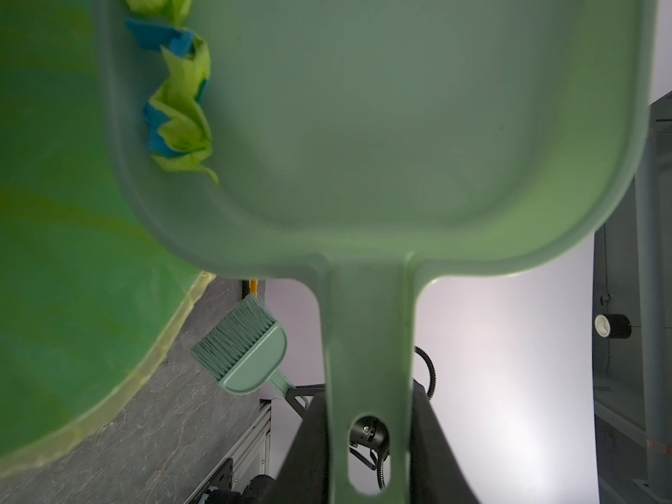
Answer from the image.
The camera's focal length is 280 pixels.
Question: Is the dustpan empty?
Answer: No, it has some crumpled green and blue scraps in it.

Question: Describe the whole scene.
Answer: A pale green dustpan fills much of the view, with its handle between the dark fingers of a gripper and crumpled green and blue scraps near one side of its pan. To the left is a large green surface with a pale yellowish edge, above a grey veined floor. Behind are a green brush, part of some black equipment with cables, a white wall and a grey ceiling area with a lamp, all seen turned on their side.

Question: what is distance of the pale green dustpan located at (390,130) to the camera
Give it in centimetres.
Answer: 9.4 cm.

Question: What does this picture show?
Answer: A pale green dustpan is held by a dark gripper close to the camera, with some crumpled green and blue scraps in it and a matching brush in the background.

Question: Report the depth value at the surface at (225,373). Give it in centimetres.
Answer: 45.7 cm.

